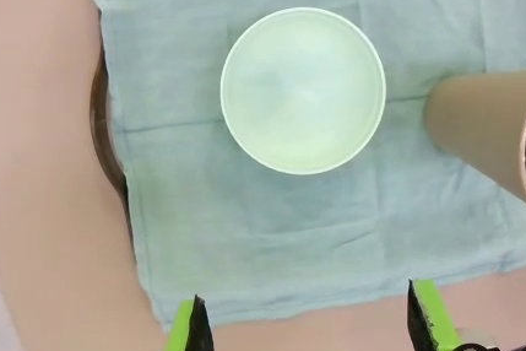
From the image, the width of the bowl is estimated at 12.7 centimetres.
The actual distance between the brown cup seen at (511,127) and the bowl seen at (302,88) is close to 16.8 centimetres.
Seen from the camera, the brown cup lies at a depth of 22.7 centimetres.
